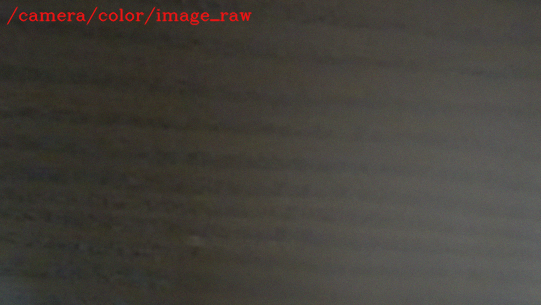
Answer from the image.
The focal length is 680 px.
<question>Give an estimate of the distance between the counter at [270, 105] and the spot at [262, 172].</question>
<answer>0.9 centimetres</answer>
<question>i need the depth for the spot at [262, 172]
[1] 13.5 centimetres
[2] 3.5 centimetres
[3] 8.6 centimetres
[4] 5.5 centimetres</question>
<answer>3</answer>
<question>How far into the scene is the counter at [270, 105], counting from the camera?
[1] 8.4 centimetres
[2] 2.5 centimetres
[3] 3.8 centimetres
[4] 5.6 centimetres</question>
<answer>1</answer>
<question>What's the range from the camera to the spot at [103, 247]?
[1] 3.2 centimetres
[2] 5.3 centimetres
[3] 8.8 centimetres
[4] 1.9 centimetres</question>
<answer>3</answer>
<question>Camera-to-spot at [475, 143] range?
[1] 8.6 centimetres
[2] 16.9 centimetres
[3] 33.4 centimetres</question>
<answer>1</answer>
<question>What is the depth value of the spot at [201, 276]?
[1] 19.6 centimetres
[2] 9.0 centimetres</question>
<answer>2</answer>
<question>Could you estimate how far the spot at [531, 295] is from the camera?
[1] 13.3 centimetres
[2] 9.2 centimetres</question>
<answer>2</answer>
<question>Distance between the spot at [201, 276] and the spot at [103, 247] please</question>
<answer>1.3 centimetres</answer>
